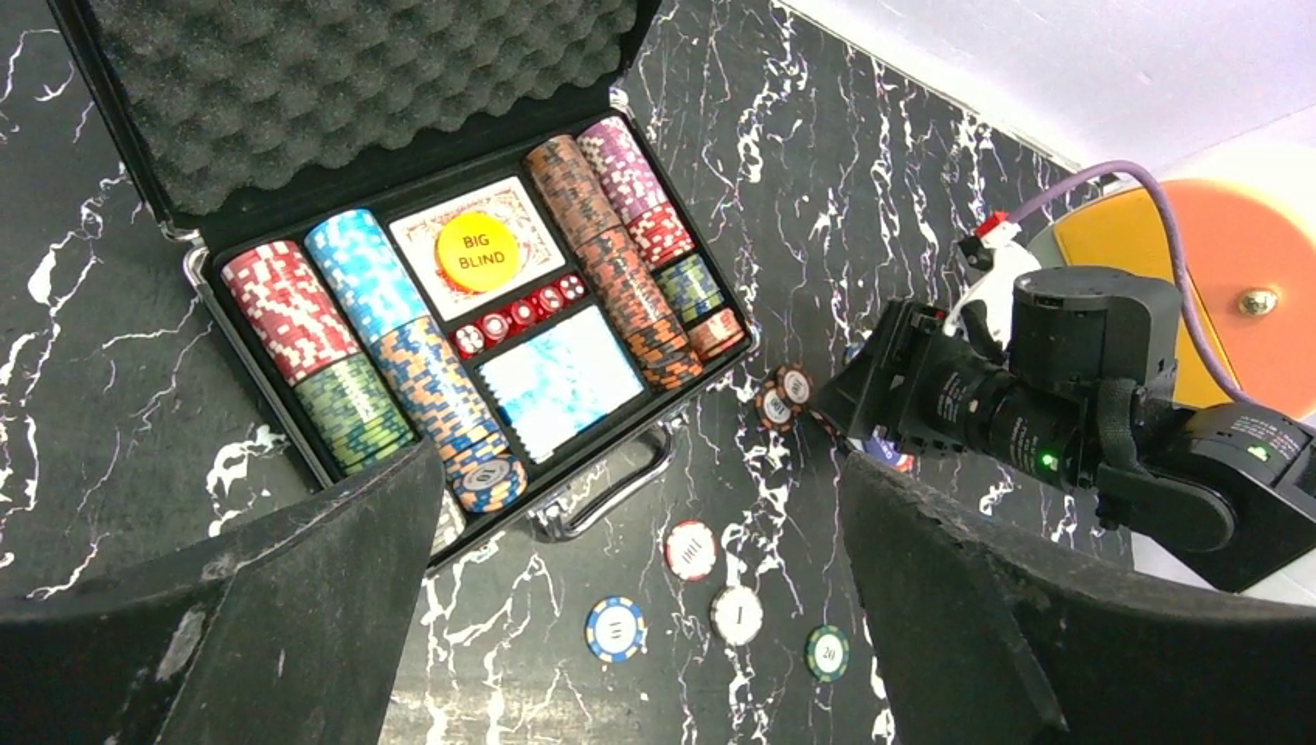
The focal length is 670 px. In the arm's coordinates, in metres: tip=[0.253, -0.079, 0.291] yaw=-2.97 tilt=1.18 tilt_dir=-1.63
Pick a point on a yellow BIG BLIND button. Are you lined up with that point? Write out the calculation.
Yellow BIG BLIND button: pixel (477, 249)
Where the gripper would land, going straight down: (408, 512)
Gap right in the picture ≈ 0.020 m
Gap up in the picture ≈ 0.153 m
Picture right, in the arm's axes = (cos(yaw), sin(yaw)) = (cos(-2.97), sin(-2.97)) = (-0.985, -0.171)
Picture up, in the arm's axes = (-sin(yaw), cos(yaw)) = (0.171, -0.985)
Move = gap right × picture right + gap up × picture up = 0.020 × (-0.985, -0.171) + 0.153 × (0.171, -0.985) = (0.006, -0.154) m
Goal = tip + move = (0.253, -0.079) + (0.006, -0.154) = (0.259, -0.233) m
Length of the move = √(0.006² + (-0.154)²) = 0.154 m
Lined up (within 0.02 m)? 0.154 ≥ 0.02, so no
